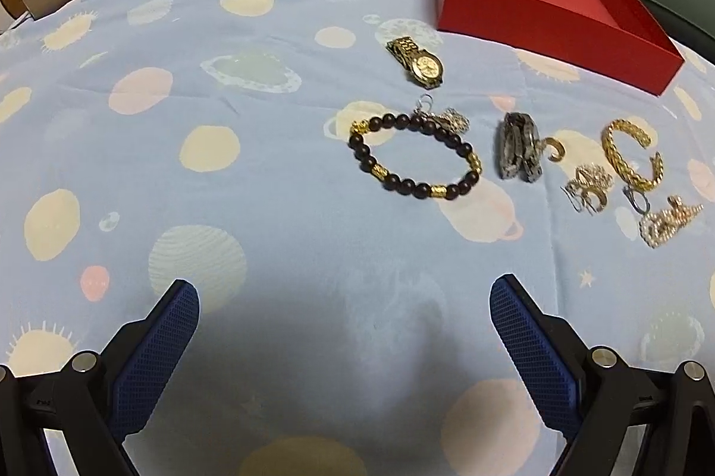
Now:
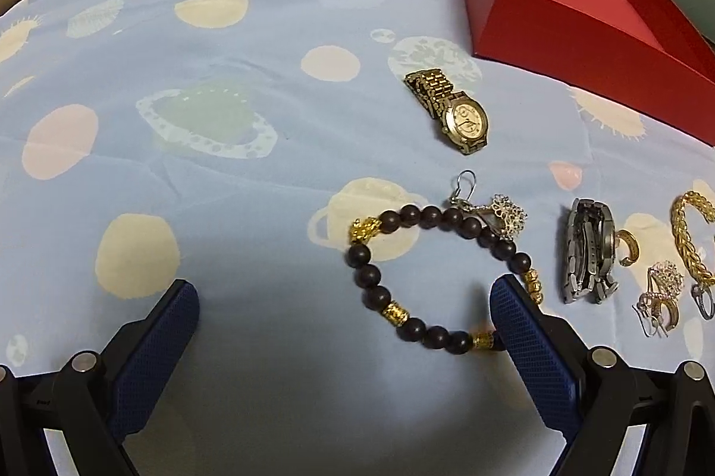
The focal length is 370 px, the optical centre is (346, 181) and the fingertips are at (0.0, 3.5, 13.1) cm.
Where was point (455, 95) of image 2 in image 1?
[419, 52]
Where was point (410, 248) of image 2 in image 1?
[389, 138]
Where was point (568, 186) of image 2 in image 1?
[504, 108]
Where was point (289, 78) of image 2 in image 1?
[307, 46]
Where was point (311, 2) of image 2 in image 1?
out of view
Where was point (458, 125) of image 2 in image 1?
[420, 69]
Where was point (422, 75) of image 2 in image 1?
[397, 41]
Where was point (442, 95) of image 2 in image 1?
[410, 52]
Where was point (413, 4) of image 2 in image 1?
out of view
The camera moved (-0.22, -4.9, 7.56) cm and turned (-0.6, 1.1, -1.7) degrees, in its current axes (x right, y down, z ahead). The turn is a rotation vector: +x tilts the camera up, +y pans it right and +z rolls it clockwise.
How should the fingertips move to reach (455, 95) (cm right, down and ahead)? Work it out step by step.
In image 1: (419, 52)
Lens distortion: too large to triangulate
Estimated depth ≈ 15.5 cm
Right of the camera ≈ 4.8 cm
Down from the camera ≈ -3.8 cm
Offset = (right, down, depth) − fingertips = (4.8, -3.8, 15.5) − (0.0, 3.5, 13.1) = (4.8, -7.3, 2.4) cm
Would closing now pinch that exact spot? no
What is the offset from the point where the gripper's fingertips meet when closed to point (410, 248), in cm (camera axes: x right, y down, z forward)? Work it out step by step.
In image 1: (389, 138)
Lens distortion: small
Corrected for the turn = (389, 138) rotated by (0.6, -1.1, 1.7) degrees = (383, 135)
Parallax in y = 135 − 248 = -113 px
Pixels from centre = 135 − 181 = -46 px
Depth = (focal length × move down − pixels from centre × move ahead) ÷ parallax = (370 × (-4.9) − (-46) × 7.56) ÷ (-113) = (-1813 − (-347.76)) ÷ (-113) = -1465.24 ÷ (-113) = 13.0 cm
Right of the camera = (x − centre x) × depth ÷ focal length = (410 − 346) × 13.0 ÷ 370 = 2.2 cm
Down from the camera = (y − centre y) × depth ÷ focal length = (248 − 181) × 13.0 ÷ 370 = 2.4 cm
Offset = (right, down, depth) − fingertips = (2.2, 2.4, 13.0) − (0.0, 3.5, 13.1) = (2.2, -1.1, -0.1) cm
Would closing now pinch that exact spot? maybe
